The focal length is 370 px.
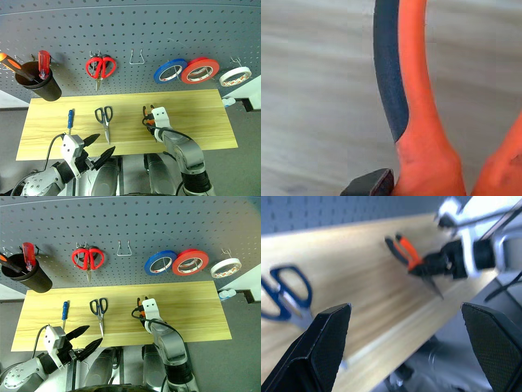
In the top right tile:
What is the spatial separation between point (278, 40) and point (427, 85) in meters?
0.105

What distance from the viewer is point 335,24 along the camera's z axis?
170mm

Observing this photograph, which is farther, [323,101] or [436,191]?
[323,101]

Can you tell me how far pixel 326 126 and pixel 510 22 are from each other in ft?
0.293

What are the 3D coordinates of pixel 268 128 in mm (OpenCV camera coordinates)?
(-52, 14, 164)

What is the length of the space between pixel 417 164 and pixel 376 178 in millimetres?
10

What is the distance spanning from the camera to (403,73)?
3.47 inches

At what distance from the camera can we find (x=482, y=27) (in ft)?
0.512

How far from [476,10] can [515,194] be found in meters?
0.097

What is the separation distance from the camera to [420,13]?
0.091 meters

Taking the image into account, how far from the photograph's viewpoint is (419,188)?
8.5cm

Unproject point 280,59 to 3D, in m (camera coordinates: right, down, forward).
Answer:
(-0.048, -0.017, 0.171)

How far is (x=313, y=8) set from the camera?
0.173 meters

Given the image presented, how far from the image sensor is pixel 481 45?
0.506 feet

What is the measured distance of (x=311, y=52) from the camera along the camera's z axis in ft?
0.554

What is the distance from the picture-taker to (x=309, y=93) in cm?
16.5

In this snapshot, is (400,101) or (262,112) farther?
(262,112)

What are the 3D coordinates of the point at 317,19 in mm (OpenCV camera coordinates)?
(-32, -34, 172)

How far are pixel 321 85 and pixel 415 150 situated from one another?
0.289ft

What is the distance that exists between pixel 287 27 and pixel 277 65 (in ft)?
0.058

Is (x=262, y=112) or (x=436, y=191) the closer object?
(x=436, y=191)
